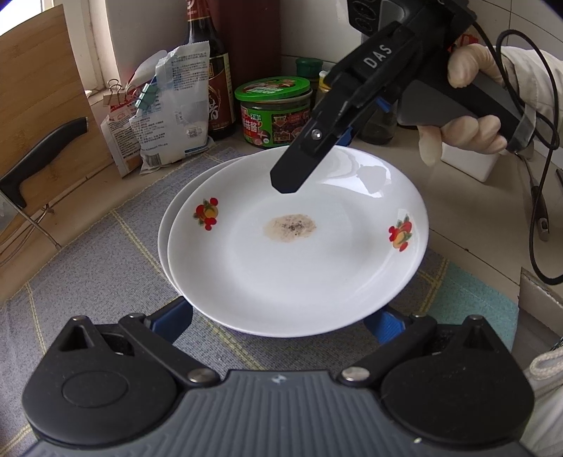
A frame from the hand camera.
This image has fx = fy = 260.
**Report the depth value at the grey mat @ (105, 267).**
~21.3 cm.

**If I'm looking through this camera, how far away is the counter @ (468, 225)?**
~23.8 cm.

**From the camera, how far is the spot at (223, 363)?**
~15.9 cm.

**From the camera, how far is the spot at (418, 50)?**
~9.8 cm.

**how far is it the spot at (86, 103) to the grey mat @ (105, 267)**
~19.4 cm.

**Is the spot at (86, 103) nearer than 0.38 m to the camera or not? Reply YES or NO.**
YES.

